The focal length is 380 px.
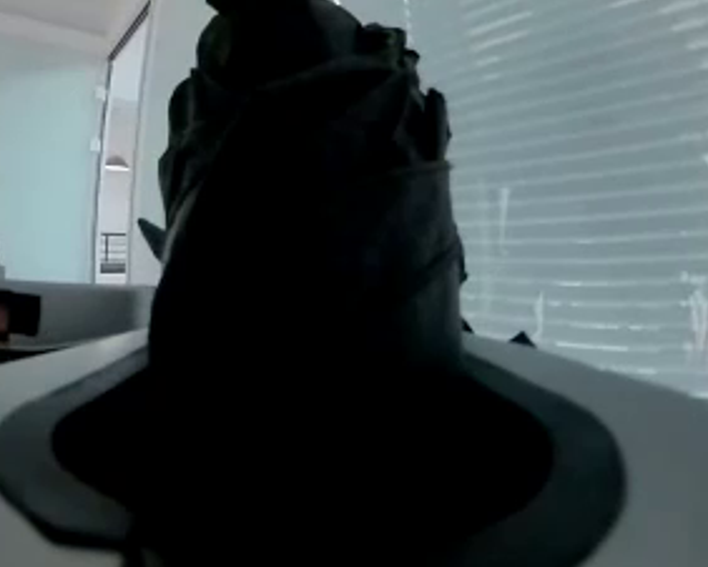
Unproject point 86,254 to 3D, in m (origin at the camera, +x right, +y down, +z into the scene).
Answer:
(-1.724, -0.081, 2.184)

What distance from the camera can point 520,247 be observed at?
46.7 cm

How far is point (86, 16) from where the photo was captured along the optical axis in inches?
72.61

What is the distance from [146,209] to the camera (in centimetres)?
138.2

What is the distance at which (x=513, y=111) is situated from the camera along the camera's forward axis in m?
0.436

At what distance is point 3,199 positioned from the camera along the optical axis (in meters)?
1.796

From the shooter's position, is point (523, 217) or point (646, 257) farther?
point (523, 217)

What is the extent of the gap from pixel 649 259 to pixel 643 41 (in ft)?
0.802

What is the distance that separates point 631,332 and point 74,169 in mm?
2776

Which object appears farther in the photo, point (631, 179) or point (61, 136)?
point (61, 136)

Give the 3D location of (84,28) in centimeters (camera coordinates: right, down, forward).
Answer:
(-193.7, -164.4, 185.9)

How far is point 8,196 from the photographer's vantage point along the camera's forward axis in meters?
1.810

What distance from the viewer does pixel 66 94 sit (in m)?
1.890

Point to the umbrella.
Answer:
(305, 224)

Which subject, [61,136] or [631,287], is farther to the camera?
[61,136]

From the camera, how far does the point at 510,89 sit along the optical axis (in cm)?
43.0

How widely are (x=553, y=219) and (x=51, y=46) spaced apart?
9.815 ft

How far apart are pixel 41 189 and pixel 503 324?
264.8 centimetres
